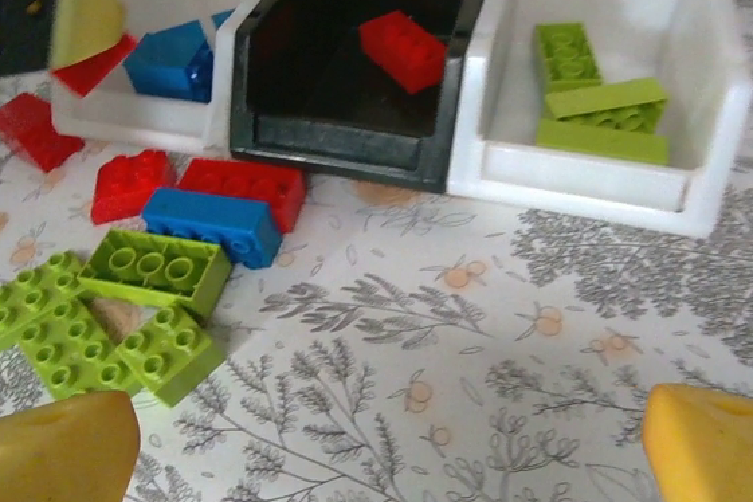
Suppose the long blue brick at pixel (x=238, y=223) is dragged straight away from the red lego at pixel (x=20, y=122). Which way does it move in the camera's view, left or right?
right
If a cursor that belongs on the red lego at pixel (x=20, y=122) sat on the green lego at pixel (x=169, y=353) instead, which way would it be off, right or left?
right
